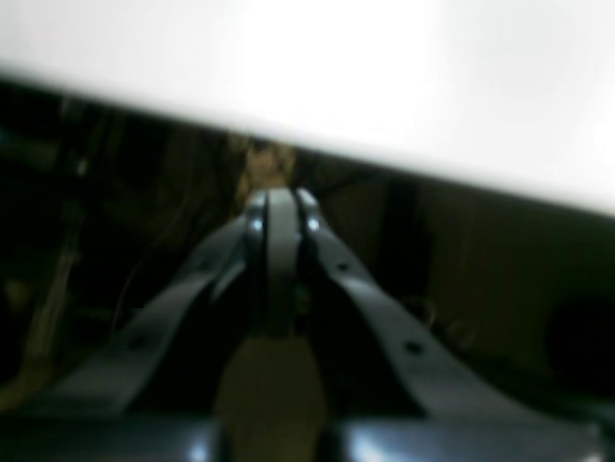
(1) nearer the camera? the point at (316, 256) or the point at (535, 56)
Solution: point at (316, 256)
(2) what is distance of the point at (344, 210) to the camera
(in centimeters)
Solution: 93
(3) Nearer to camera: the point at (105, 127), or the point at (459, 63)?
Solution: point at (459, 63)
